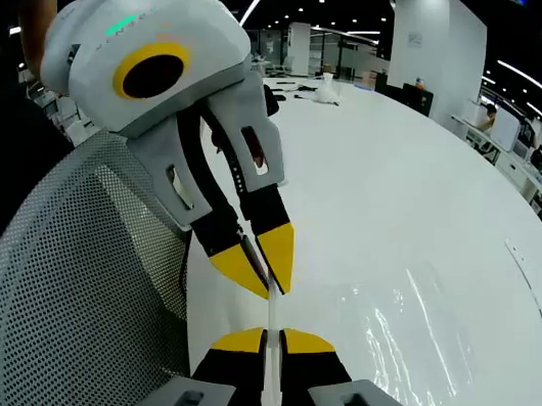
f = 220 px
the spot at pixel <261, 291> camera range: 5.0 inches
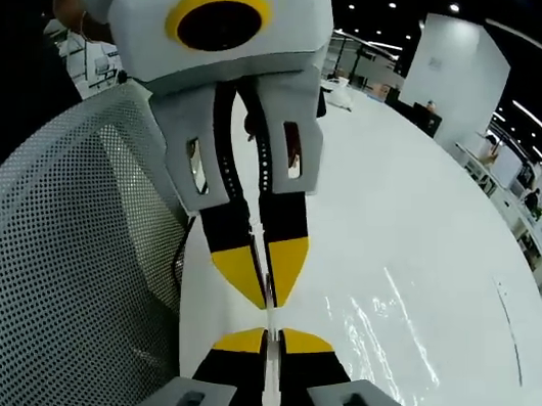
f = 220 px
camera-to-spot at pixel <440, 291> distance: 8.7 inches
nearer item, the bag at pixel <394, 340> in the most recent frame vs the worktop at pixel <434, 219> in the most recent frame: the bag
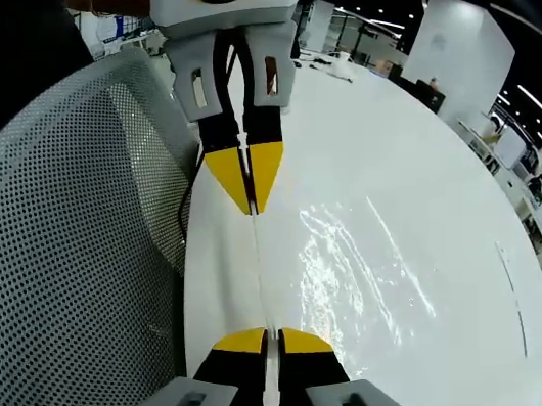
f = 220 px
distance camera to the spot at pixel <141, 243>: 6.2 inches
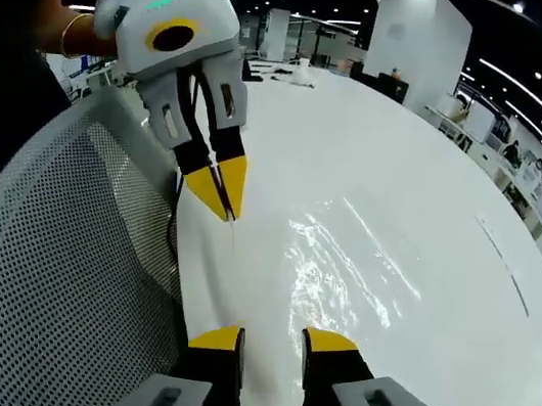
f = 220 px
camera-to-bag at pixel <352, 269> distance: 8.3 inches
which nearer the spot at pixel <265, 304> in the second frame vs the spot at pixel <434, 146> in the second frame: the spot at pixel <265, 304> in the second frame
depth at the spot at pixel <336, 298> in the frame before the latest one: 6.6 inches
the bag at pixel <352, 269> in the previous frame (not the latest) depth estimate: 7.5 inches
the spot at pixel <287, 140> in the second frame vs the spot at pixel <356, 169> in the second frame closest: the spot at pixel <287, 140> in the second frame
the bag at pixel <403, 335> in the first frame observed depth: 6.1 inches
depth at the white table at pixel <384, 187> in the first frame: 13.7 inches
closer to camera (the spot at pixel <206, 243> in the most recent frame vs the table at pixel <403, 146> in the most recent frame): the spot at pixel <206, 243> in the most recent frame
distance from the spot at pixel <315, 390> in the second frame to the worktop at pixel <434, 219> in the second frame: 17.4 inches
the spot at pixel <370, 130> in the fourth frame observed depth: 21.2 inches
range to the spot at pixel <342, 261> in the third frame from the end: 9.1 inches
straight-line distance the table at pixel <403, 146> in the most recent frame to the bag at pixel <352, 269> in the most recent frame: 18.6 inches
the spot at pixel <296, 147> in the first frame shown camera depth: 17.6 inches
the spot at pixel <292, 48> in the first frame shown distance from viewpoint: 190.2 inches
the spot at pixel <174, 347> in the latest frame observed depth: 5.7 inches
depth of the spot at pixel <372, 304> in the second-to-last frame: 6.6 inches
